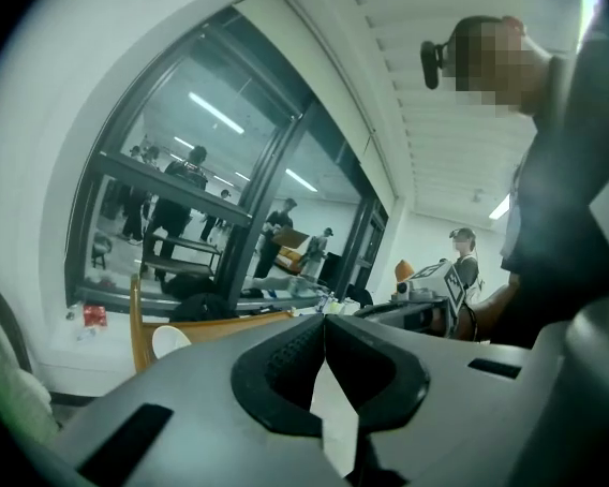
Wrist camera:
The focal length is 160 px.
Okay, the point at [457, 188] versus the point at [411, 328]: which one's closer to the camera?

The point at [411, 328]

Which one's nearer, the point at [282, 308] or the point at [439, 192]?

The point at [282, 308]

What distance separates the point at [364, 264] from the camera? Give it in m.

2.71 meters

need distance the point at [169, 214] to the point at [411, 328]
Give it in m.

1.19 meters

Please compute the straight-line distance between the point at [457, 188] and the point at [417, 133]. Give it in m.

1.43 meters

Depth check: is the point at [169, 214] in front of the point at [417, 133] from the camera's point of view? Write 1 for yes and 0 for no.

1

